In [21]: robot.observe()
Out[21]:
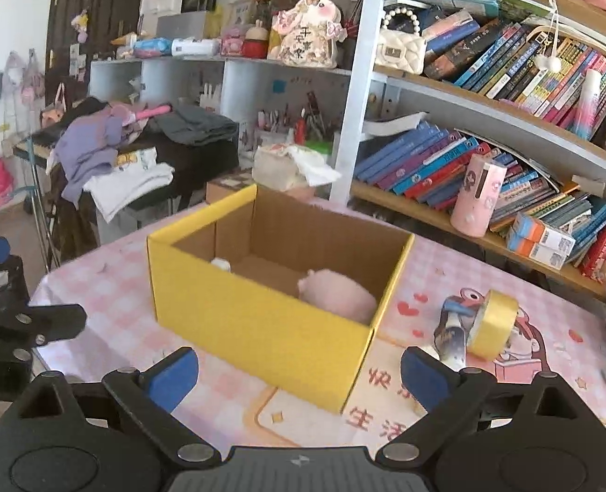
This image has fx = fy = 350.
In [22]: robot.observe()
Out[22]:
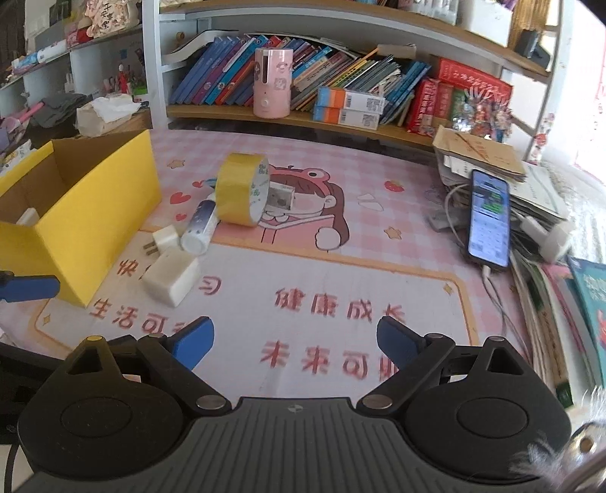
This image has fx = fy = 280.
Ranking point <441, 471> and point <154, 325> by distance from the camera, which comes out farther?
Comparing point <441, 471> with point <154, 325>, the object at greater depth is point <154, 325>.

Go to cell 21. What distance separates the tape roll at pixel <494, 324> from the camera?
Seen from the camera, the tape roll at pixel <494, 324> lies at a depth of 37.5 cm.

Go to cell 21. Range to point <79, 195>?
Along the camera's viewing axis, point <79, 195> is 68.9 cm out.

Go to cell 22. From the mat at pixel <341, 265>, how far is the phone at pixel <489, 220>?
Measured in 3D, the distance from the mat at pixel <341, 265> to the phone at pixel <489, 220> is 24.2 cm.

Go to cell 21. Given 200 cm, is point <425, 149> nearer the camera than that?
yes

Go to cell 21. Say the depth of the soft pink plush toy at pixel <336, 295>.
Along the camera's viewing axis, the soft pink plush toy at pixel <336, 295> is 37.6 cm out.

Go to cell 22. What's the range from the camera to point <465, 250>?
The depth of point <465, 250> is 34.0 cm.

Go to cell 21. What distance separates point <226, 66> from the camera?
Measured from the camera, point <226, 66> is 88.9 cm away.

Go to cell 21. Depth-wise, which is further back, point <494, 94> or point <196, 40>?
Out of point <494, 94> and point <196, 40>, the one further from the camera is point <196, 40>.

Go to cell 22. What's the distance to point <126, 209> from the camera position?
The distance between the lens and point <126, 209> is 31.4 cm.

